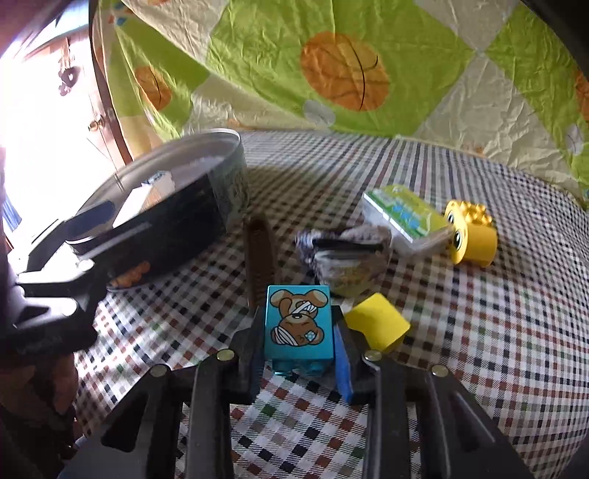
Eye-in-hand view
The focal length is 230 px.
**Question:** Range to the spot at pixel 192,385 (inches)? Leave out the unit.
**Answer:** 2.5

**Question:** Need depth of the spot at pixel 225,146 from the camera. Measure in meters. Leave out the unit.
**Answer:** 0.300

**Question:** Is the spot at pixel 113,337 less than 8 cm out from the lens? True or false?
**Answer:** False

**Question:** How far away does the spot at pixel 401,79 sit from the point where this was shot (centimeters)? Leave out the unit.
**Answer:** 26.2

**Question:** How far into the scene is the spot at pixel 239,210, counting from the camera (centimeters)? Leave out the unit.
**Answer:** 22.9

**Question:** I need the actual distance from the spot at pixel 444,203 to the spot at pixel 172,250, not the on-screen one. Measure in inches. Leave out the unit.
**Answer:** 11.1

